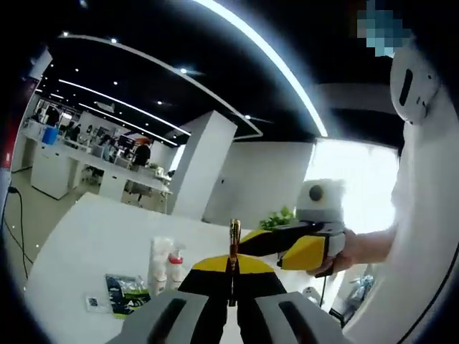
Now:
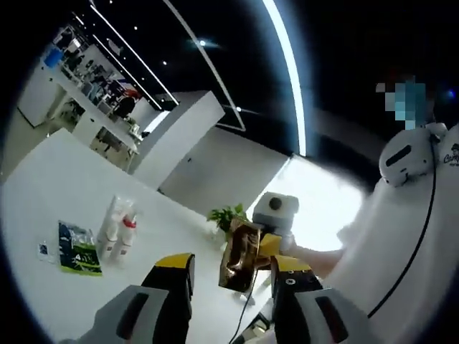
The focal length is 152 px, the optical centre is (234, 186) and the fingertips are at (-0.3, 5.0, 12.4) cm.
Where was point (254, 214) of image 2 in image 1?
[297, 212]
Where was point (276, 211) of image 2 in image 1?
[319, 201]
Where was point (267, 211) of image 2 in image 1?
[309, 204]
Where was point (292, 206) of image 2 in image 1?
[334, 189]
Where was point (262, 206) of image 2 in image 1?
[302, 200]
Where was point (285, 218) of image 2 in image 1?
[330, 207]
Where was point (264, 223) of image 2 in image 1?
[308, 220]
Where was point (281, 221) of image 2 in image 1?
[327, 212]
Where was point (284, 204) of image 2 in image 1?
[325, 190]
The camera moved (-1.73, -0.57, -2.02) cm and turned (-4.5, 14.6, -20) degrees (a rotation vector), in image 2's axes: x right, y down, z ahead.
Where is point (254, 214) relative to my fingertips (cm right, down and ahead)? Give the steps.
Match in image 1: (297, 212)
Lens distortion: too large to triangulate
Estimated depth: about 27.7 cm
Right of the camera: about 3.8 cm
Down from the camera: about 5.2 cm
Offset = (right, down, depth) - fingertips = (3.8, 5.2, 27.7) - (-0.3, 5.0, 12.4) = (4.1, 0.2, 15.3) cm
Between the fingers? no
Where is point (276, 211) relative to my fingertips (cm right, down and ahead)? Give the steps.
Match in image 1: (319, 201)
Lens distortion: too large to triangulate
Estimated depth: about 26.6 cm
Right of the camera: about 7.6 cm
Down from the camera: about 4.4 cm
Offset = (right, down, depth) - fingertips = (7.6, 4.4, 26.6) - (-0.3, 5.0, 12.4) = (7.9, -0.6, 14.2) cm
Between the fingers? no
